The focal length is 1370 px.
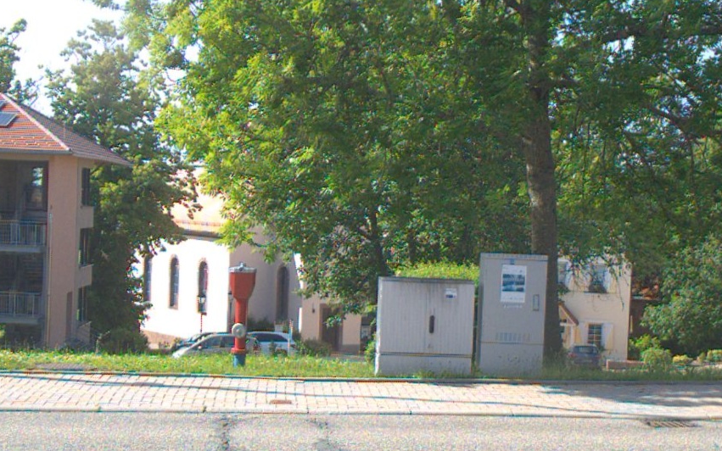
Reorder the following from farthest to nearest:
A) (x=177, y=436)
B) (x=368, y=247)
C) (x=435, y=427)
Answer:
(x=368, y=247)
(x=435, y=427)
(x=177, y=436)

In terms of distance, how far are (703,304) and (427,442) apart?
1638 inches

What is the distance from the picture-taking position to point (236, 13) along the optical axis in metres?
15.3

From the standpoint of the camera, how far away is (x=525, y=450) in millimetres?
11104

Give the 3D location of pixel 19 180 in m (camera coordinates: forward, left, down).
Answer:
(68.32, 17.02, -2.14)

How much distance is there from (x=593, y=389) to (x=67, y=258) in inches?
2106

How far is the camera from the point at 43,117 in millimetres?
73307

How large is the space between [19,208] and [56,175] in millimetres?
6442

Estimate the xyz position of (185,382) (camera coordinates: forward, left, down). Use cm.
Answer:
(1491, 192, 164)

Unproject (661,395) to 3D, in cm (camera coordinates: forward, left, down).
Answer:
(1485, -325, 176)

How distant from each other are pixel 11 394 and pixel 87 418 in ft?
5.24

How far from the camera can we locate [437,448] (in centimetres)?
1109

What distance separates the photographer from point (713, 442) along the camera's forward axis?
11761 millimetres

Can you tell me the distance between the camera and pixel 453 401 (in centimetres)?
1405

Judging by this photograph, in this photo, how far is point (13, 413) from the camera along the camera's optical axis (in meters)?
12.9

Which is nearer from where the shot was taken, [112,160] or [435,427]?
[435,427]

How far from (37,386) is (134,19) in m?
7.74

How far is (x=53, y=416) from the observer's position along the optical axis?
500 inches

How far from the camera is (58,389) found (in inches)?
563

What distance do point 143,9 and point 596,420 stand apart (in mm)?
8438

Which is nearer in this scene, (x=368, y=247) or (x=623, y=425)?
(x=623, y=425)

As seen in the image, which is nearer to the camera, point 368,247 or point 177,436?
point 177,436

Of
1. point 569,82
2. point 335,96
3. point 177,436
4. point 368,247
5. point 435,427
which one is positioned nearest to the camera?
point 177,436
